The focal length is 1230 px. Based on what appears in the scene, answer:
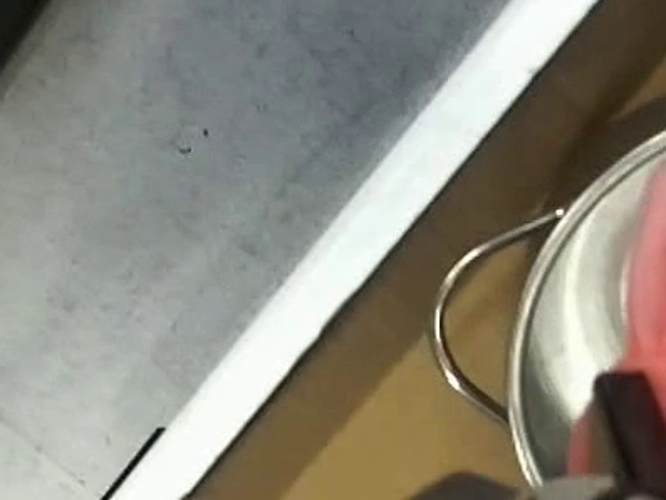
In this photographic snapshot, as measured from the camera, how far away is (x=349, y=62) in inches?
31.60

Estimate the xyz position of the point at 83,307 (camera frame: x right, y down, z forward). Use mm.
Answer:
(-172, 42, 886)

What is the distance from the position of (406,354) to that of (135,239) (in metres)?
0.57

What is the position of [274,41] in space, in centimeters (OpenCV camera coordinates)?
(-3.5, -13.4, 81.2)

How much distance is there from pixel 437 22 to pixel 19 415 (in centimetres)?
41.5

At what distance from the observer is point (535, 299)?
252 mm

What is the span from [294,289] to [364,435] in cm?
9.3

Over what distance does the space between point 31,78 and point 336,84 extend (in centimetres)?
20.8

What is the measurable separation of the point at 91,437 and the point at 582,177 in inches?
26.61

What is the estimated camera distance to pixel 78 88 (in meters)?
0.85

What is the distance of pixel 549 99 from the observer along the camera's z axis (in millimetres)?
294

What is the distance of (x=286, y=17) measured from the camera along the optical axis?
80.7cm

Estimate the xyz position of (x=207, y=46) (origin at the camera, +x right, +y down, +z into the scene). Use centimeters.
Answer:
(-7.9, -13.1, 82.4)

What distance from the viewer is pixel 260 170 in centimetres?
83.2

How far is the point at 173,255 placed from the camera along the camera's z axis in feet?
2.82

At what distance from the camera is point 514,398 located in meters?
0.26

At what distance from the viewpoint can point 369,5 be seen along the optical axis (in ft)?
2.60
